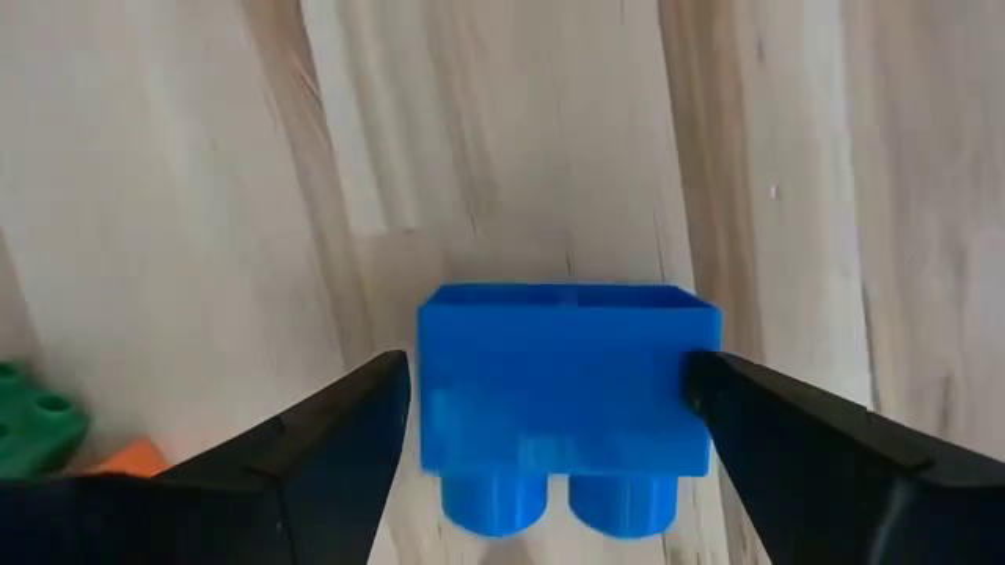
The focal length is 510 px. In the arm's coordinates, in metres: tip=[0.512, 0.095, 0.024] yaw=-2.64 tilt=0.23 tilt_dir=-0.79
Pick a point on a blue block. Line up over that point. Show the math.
Blue block: pixel (567, 399)
Where the gripper would land: (561, 371)
Error right in the image ≈ 0.001 m
Error up in the image ≈ -0.005 m
Image right, in the arm's axes = (cos(yaw), sin(yaw)) = (cos(-2.64), sin(-2.64)) = (-0.877, -0.481)
Image up, in the arm's axes = (-sin(yaw), cos(yaw)) = (0.481, -0.877)
Move = error right × image right + error up × image up = 0.001 × (-0.877, -0.481) + (-0.005) × (0.481, -0.877) = (-0.003, 0.004) m
Goal = tip + move = (0.512, 0.095) + (-0.003, 0.004) = (0.509, 0.099) m
Distance to move = √((-0.003)² + 0.004²) = 0.005 m
Already lined up (within 0.02 m)? 0.005 < 0.02, so yes
